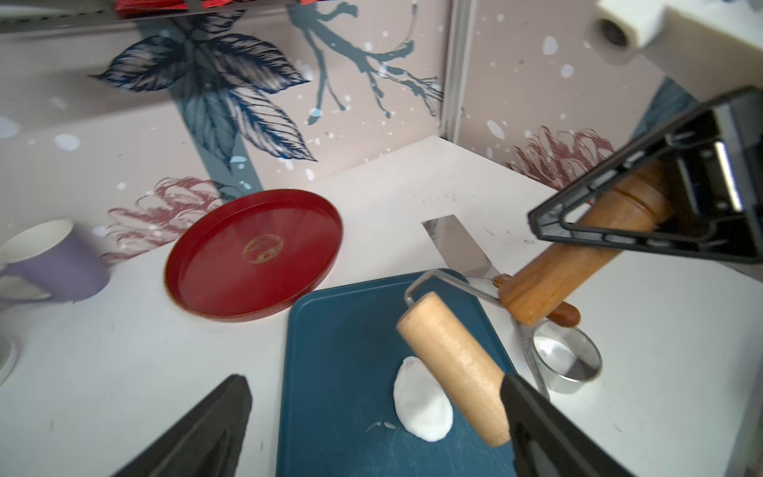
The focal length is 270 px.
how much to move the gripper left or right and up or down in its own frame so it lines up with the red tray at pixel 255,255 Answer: Left by 0.218 m, then down by 0.164 m.
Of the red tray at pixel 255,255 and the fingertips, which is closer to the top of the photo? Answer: The red tray at pixel 255,255.
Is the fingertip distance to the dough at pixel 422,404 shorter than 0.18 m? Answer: No.
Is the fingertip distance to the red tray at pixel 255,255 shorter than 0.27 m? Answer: No.
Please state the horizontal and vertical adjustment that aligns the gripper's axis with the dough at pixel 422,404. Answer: Right by 0.049 m, then down by 0.193 m.
